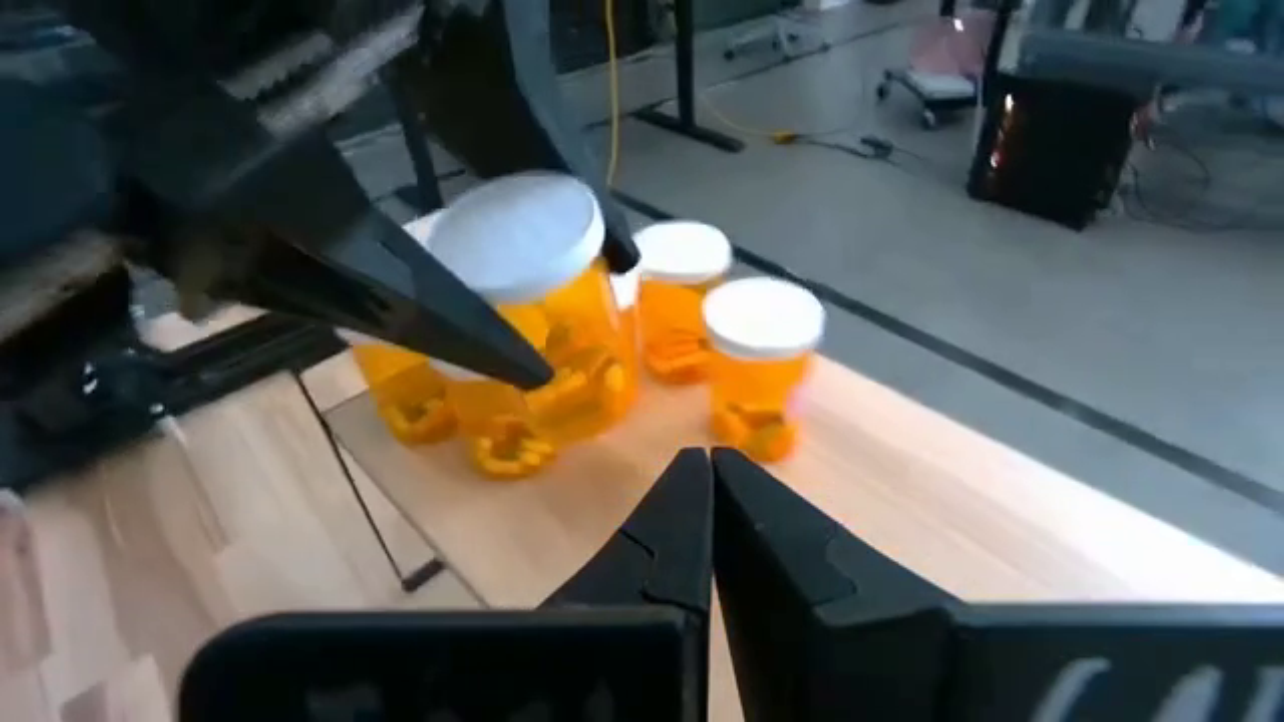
Not the length, the width: how wide is the white cap at (765,313)?
[a] 4 centimeters
[b] 8 centimeters
[c] 29 centimeters
[d] 15 centimeters
[a] 4 centimeters
What's the distance to the medicine bottle at (685,247) from the camera position?
[a] 60 centimeters
[b] 29 centimeters
[c] 14 centimeters
[d] 7 centimeters
[b] 29 centimeters
